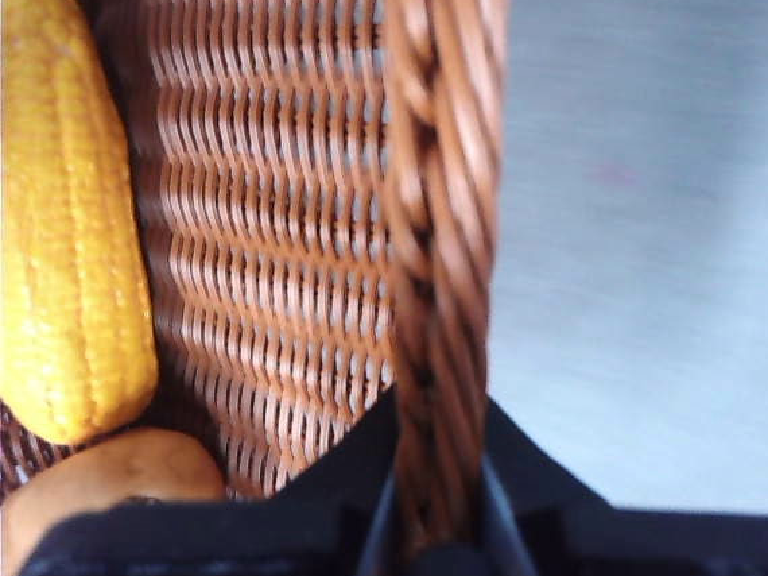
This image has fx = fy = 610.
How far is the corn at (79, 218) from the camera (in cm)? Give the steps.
Physical size ≈ 13.1 cm
Endpoints: (79, 7), (79, 444)
Size in the image = 444 - 7 = 437 px
Distance = focal length · physical size / size in the image = 610 · 13.1 / 437 = 18.3 cm
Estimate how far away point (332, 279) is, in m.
0.171
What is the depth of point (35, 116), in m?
0.172
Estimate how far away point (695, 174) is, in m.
0.281
